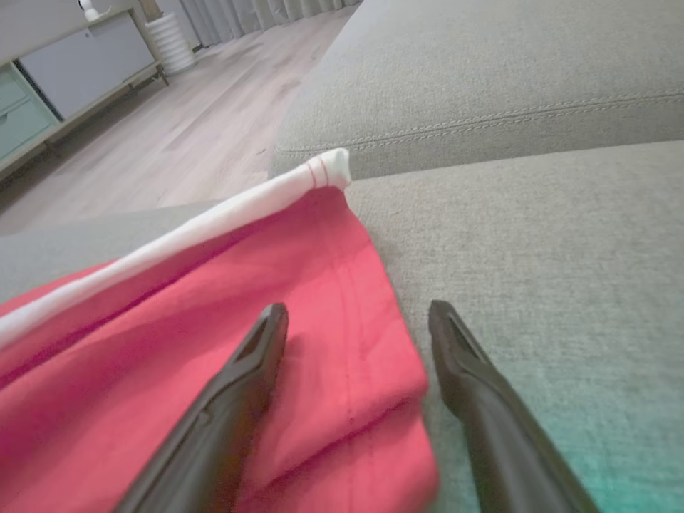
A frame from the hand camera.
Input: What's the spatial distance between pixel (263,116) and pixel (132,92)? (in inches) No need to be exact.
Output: 70
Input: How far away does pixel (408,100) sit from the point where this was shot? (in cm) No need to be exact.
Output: 34
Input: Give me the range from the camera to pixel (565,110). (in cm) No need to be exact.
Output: 29
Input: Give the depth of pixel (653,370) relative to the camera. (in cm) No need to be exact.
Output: 8
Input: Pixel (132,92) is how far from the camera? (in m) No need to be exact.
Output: 2.69
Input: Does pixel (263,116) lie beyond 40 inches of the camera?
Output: yes
